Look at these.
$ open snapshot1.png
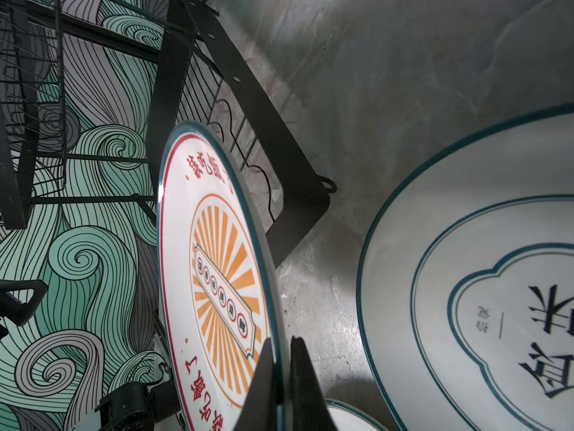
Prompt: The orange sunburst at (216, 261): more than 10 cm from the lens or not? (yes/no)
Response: Yes

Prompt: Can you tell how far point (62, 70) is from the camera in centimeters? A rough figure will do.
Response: 39 cm

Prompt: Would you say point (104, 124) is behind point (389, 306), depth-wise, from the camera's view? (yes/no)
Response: Yes

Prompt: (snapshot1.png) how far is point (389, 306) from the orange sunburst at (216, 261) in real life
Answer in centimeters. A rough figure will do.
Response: 14 cm

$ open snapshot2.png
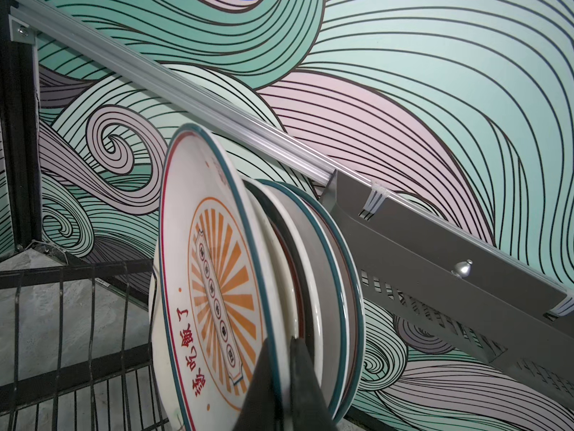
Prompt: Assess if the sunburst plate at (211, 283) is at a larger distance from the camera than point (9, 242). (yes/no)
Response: No

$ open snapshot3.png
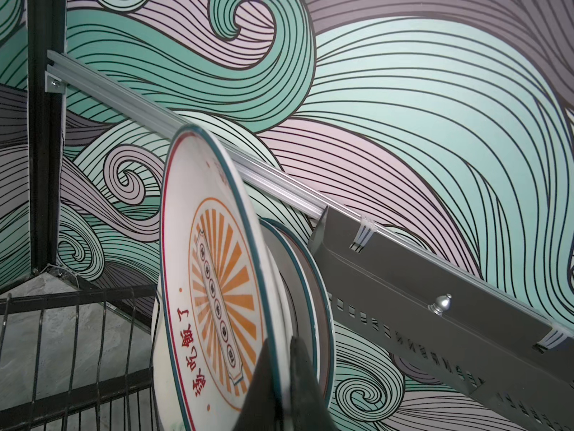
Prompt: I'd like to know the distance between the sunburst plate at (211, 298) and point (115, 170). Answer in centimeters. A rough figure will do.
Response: 39 cm

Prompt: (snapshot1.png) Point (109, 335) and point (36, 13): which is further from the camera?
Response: Point (109, 335)

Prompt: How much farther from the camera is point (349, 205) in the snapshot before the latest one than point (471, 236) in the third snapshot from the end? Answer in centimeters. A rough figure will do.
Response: 16 cm

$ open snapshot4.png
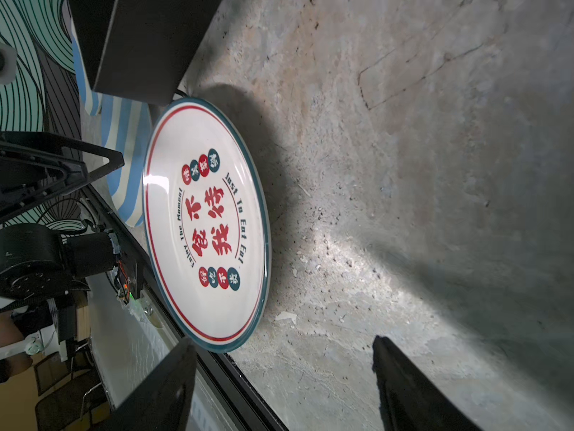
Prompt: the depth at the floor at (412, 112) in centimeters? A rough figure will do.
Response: 11 cm

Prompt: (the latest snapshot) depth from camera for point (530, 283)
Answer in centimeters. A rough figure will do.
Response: 10 cm

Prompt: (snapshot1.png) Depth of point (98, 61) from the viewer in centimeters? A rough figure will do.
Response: 61 cm

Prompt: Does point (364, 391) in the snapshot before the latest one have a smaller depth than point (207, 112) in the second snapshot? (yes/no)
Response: No

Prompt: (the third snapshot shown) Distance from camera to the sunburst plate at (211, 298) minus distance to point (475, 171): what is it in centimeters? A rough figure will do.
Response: -14 cm

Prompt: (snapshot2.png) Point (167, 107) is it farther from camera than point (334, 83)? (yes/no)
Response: Yes

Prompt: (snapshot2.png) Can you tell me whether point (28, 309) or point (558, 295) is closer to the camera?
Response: Point (558, 295)

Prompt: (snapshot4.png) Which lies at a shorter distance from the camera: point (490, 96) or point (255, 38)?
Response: Point (490, 96)

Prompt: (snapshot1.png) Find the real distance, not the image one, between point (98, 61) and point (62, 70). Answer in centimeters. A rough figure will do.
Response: 29 cm

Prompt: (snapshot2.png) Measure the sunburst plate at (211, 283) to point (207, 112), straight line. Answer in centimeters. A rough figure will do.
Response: 22 cm

